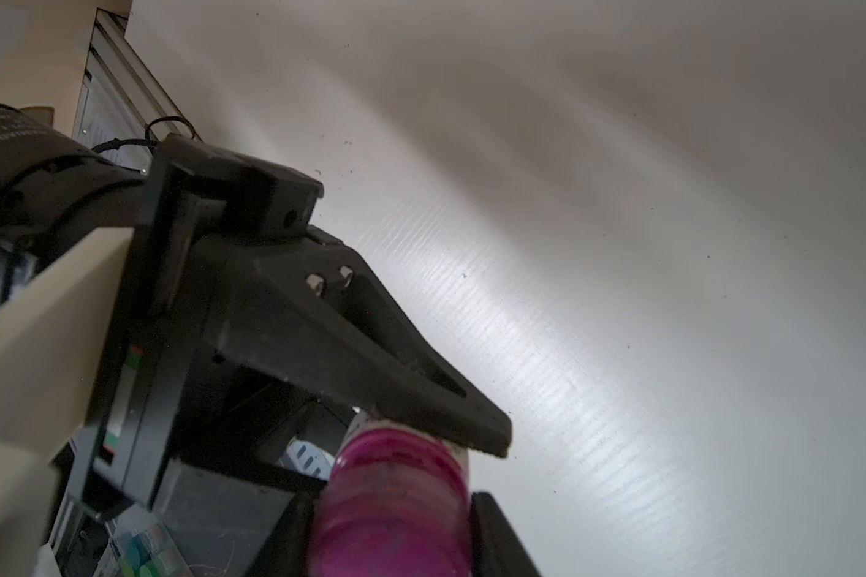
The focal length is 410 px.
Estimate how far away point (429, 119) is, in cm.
25.8
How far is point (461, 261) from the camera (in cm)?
25.7
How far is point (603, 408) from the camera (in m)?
0.223
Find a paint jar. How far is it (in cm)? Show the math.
Pixel: (388, 537)
Edges: (314, 510), (471, 537)
Span in pixels = √((471 − 314)² + (537 − 510)²) = 159 px
Real span ≈ 3.2 cm
Distance from the camera = focal length × real span / span in pixels = 410 × 3.2 / 159 = 8.3 cm
